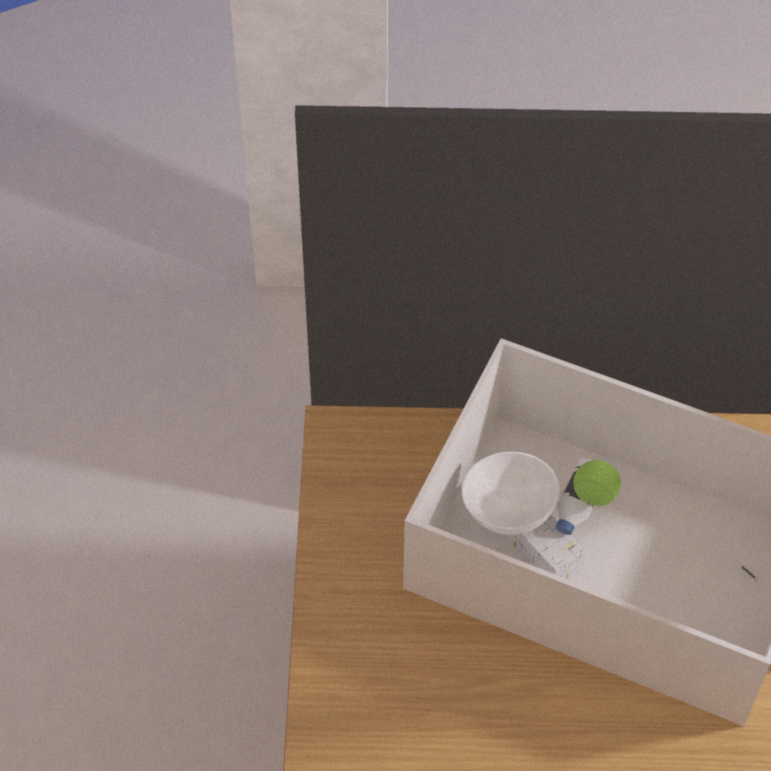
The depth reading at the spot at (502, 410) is 3.0 metres.
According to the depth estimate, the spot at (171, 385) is 4.0 metres from the camera.
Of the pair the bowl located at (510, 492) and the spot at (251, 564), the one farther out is the spot at (251, 564).
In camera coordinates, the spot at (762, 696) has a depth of 2.7 metres.
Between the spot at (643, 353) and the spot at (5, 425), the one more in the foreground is the spot at (643, 353).
